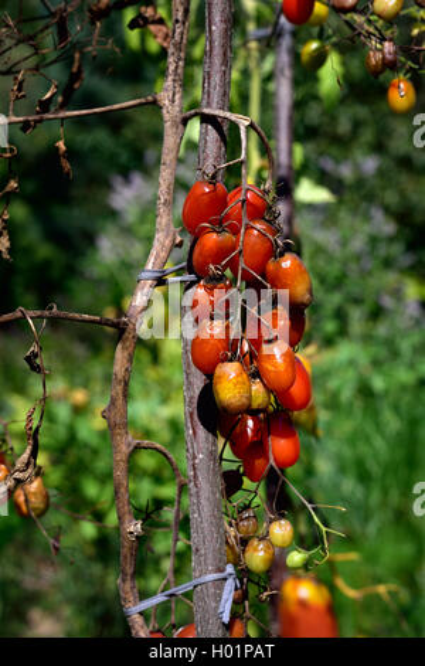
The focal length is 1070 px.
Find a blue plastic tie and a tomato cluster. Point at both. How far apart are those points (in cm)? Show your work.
Blue plastic tie: pixel (193, 584), depth ≈ 112.3 cm
Tomato cluster: pixel (248, 332), depth ≈ 111.2 cm
Offset in the image plane ≈ 27.0 cm
Depth offset = 112.3 - 111.2 = 1.1 cm
Distance = √(offset in the image plane² + depth offset²) = √(27.0² + 1.1²) = 27.0 cm
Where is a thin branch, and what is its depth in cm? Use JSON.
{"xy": [88, 111], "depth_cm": 114.5}
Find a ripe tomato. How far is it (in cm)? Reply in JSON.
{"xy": [254, 250], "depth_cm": 109.4}
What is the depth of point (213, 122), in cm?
113.2
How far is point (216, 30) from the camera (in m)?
1.152
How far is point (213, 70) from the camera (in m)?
1.151
